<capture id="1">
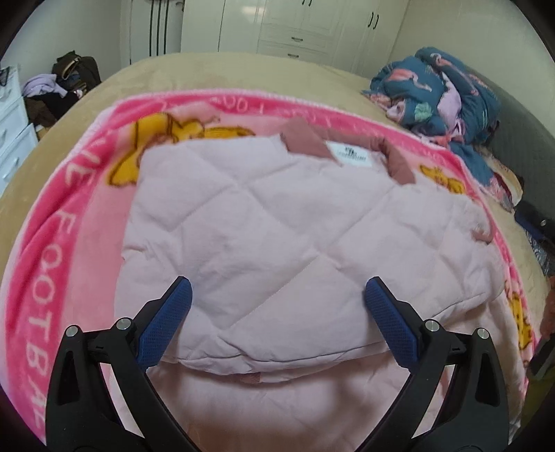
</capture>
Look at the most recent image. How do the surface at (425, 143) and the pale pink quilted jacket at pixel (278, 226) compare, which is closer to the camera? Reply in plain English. the pale pink quilted jacket at pixel (278, 226)
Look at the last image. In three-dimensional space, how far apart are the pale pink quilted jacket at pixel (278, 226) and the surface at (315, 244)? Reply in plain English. Best guess: 2.6 cm.
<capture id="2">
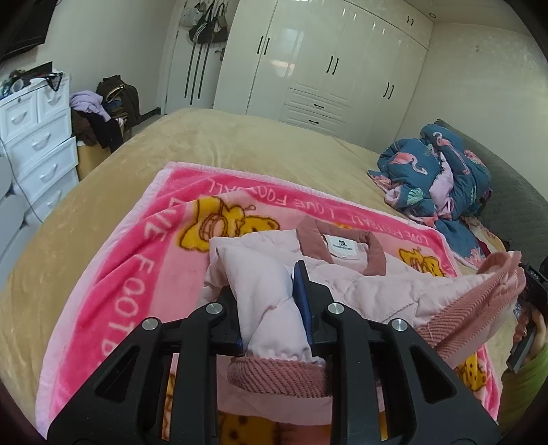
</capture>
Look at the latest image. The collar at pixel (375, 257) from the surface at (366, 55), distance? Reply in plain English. Around 254.9 cm.
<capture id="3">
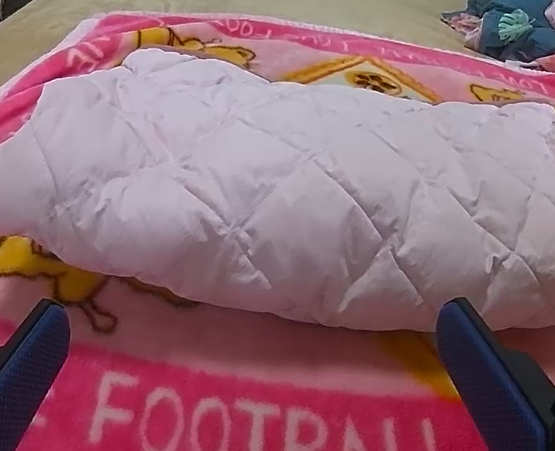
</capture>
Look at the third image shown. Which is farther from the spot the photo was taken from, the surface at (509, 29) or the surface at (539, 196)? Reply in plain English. I think the surface at (509, 29).
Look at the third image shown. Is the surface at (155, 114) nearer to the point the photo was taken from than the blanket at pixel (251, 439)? nope
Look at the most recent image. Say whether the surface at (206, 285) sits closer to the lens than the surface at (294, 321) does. yep
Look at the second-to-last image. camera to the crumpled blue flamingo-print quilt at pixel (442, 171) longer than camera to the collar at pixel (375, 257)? yep
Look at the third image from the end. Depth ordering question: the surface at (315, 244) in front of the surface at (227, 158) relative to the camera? yep
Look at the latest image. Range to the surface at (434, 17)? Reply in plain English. It's 123.4 cm away.
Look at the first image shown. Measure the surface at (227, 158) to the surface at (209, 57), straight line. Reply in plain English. Best guess: 108.4 cm.
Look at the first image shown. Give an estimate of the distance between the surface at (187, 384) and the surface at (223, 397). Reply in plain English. Straight line: 2.6 cm.
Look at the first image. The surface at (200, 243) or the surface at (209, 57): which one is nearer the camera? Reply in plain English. It looks like the surface at (200, 243) is nearer.
